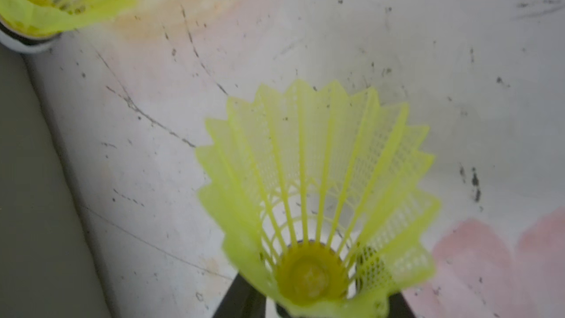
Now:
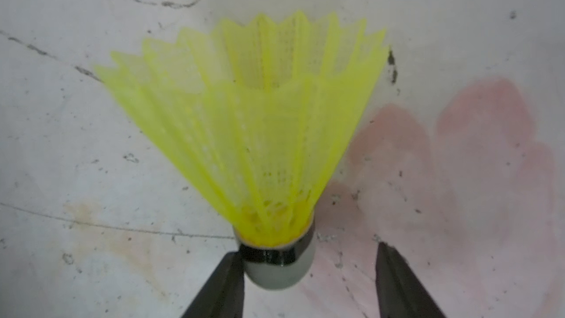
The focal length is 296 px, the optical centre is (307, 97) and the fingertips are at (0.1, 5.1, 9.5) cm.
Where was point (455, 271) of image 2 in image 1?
out of view
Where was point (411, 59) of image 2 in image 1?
[494, 182]
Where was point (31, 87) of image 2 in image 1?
[182, 168]
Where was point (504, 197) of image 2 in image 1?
out of view
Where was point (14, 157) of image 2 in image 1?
[168, 216]
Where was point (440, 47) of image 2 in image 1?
[523, 176]
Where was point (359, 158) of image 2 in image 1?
[442, 260]
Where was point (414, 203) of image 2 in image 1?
[493, 307]
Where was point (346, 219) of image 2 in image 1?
[427, 309]
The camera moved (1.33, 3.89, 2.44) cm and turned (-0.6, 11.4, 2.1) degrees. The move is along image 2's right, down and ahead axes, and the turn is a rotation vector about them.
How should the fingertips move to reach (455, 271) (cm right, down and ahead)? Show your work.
In image 1: out of view, so can't triangulate
Estimated depth ≈ 10.9 cm
Right of the camera ≈ 5.5 cm
Down from the camera ≈ 6.0 cm
Offset = (right, down, depth) − fingertips = (5.5, 6.0, 10.9) − (0.1, 5.1, 9.5) = (5.4, 0.9, 1.4) cm
If I closed now, would that point be between the fingertips? no
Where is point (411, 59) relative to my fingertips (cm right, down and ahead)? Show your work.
In image 1: (494, 182)
Lens distortion: small
Corrected for the turn = (494, 182) rotated by (0.6, -11.4, -2.1) degrees = (422, 165)
Parallax in y = 165 − 59 = 106 px
Pixels from centre = 165 − 97 = 68 px
Depth = (focal length × move down − pixels from centre × move ahead) ÷ parallax = (296 × 3.89 − 68 × 2.44) ÷ 106 = (1151.44 − 165.92) ÷ 106 = 985.52 ÷ 106 = 9.3 cm
Right of the camera = (x − centre x) × depth ÷ focal length = (411 − 307) × 9.3 ÷ 296 = 3.3 cm
Down from the camera = (y − centre y) × depth ÷ focal length = (59 − 97) × 9.3 ÷ 296 = -1.2 cm
Offset = (right, down, depth) − fingertips = (3.3, -1.2, 9.3) − (0.1, 5.1, 9.5) = (3.2, -6.3, -0.2) cm
If I closed now, would that point be between the fingertips? no
